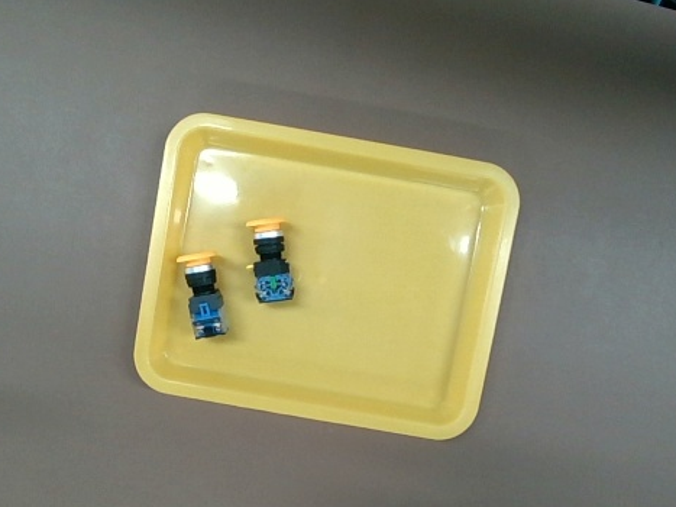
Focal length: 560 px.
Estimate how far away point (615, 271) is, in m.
0.548
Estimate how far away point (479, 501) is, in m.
0.568
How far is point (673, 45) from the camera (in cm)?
53.0
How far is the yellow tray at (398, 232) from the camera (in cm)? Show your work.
Actual size: about 33.4 cm
Edges: (150, 247), (497, 307)
Apparent size = sqrt((497 - 150)^2 + (307 - 247)^2) = 352 px
Distance from the camera = focal length * actual size / apparent size = 560 * 33.4 / 352 = 53.1 cm
